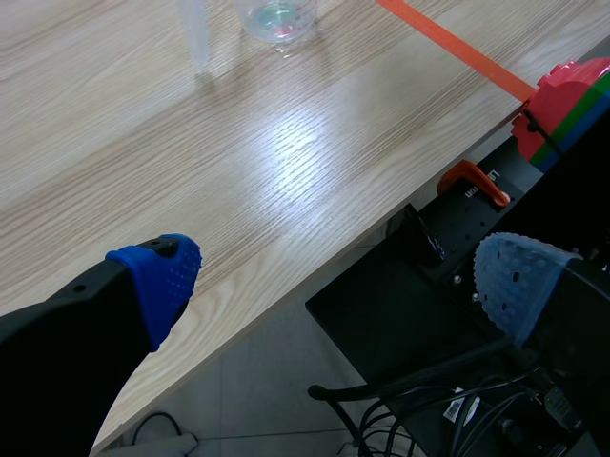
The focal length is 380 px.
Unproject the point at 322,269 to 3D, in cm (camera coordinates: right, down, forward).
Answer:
(1.1, 2.4, 27.1)

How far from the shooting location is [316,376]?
0.924 m

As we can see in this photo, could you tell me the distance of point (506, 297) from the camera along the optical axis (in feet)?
0.323

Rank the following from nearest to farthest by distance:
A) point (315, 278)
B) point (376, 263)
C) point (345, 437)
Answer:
point (315, 278)
point (376, 263)
point (345, 437)

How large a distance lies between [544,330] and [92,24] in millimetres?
473

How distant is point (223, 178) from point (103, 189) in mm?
98

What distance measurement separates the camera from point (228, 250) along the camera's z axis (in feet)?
0.899

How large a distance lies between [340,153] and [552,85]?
0.167 metres

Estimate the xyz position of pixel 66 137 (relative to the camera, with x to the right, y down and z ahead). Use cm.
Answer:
(-21.1, -8.6, 32.4)

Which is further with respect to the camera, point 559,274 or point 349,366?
point 349,366

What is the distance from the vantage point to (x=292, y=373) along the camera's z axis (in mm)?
929

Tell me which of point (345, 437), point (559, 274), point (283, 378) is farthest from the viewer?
point (283, 378)

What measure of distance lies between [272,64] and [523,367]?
43.0 cm

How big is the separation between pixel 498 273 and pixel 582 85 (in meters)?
0.246

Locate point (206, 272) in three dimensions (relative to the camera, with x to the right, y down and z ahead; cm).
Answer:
(-7.3, 2.6, 26.8)

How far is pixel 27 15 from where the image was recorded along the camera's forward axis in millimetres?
394

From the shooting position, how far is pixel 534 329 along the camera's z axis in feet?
0.301

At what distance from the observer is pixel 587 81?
261 millimetres

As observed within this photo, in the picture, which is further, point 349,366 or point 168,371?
point 349,366

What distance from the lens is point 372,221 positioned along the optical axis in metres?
0.278

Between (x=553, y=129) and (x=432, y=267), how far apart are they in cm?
22.9

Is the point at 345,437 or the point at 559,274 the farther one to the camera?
the point at 345,437

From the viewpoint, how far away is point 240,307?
257mm
